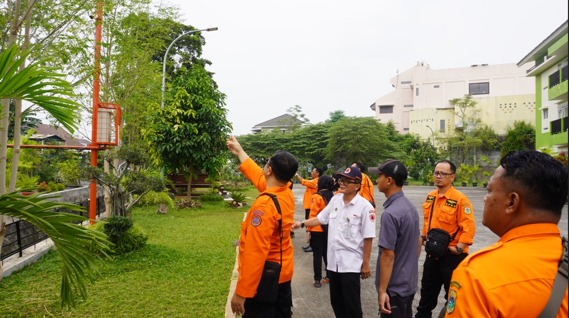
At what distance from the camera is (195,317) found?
4.10 meters

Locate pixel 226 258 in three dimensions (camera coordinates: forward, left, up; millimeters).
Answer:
(6633, 1082, -1858)

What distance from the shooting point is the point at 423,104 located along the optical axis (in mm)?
45781

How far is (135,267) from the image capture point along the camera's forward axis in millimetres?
5793

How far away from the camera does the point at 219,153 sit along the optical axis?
13.7m

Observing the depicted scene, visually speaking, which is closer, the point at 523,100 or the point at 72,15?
the point at 72,15

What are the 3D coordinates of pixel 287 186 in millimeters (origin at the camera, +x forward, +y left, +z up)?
(3094, -22, -241)

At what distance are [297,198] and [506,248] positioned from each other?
18.8 meters

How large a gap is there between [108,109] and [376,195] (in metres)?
18.8

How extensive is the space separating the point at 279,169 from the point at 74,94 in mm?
1836

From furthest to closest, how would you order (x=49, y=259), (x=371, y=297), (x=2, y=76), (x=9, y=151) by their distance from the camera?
1. (x=9, y=151)
2. (x=49, y=259)
3. (x=371, y=297)
4. (x=2, y=76)

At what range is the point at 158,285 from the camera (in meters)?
5.06

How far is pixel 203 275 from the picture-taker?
562cm

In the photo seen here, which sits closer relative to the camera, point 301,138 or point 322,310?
point 322,310

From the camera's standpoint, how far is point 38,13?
4492 mm

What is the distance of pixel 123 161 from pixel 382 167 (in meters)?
6.98

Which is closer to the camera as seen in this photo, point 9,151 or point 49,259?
point 49,259

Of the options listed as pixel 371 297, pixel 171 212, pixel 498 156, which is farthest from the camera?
pixel 498 156

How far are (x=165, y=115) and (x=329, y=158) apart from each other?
26.0 m

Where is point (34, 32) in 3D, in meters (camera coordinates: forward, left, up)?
(4.66, 3.29, 1.67)

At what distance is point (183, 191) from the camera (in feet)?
53.7

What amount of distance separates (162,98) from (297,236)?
691cm

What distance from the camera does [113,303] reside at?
4.32m
